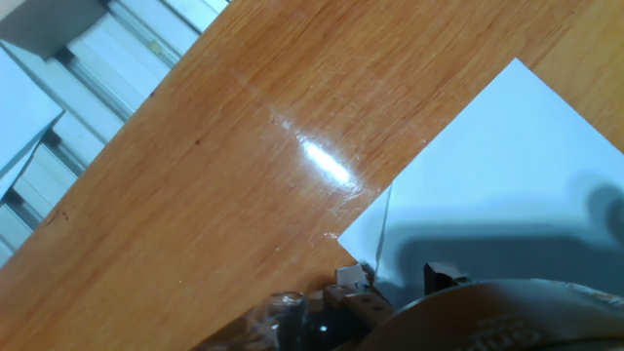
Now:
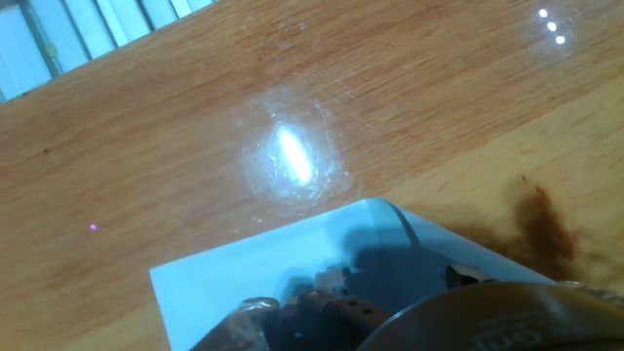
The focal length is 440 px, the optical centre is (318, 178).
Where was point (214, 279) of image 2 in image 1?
[426, 197]
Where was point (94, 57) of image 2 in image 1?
[202, 30]
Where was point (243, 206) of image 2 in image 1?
[421, 110]
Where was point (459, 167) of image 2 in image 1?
out of view
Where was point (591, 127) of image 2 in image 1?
out of view
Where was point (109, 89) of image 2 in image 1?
[234, 52]
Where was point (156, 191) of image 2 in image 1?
[325, 134]
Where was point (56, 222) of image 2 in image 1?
[238, 207]
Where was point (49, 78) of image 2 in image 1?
[168, 69]
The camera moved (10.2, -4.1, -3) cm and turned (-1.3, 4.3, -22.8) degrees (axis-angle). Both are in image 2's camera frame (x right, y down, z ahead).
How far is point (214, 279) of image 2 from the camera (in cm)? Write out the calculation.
Match in image 1: (426, 197)
Lens distortion: small
Without the rotation = (426, 197) rotated by (1.3, -4.3, 22.8) degrees = (379, 220)
Parallax in x = 379 - 214 = 165 px
Pixels from centre = 379 - 318 = 61 px
Depth = (focal length × move right - pixels from centre × move ahead) / parallax = (440 × 10.2 - 61 × (-3)) / 165 = (4488 - (-183)) / 165 = 4671 / 165 = 28.3 cm
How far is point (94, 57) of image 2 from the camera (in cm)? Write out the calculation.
Match in image 1: (202, 30)
Lens distortion: small
Without the rotation = (202, 30) rotated by (1.3, -4.3, 22.8) degrees = (237, -25)
Parallax in x = 237 - 94 = 143 px
Pixels from centre = 237 - 318 = -81 px
Depth = (focal length × move right - pixels from centre × move ahead) / parallax = (440 × 10.2 - (-81) × (-3)) / 143 = (4488 - 243) / 143 = 4245 / 143 = 29.7 cm
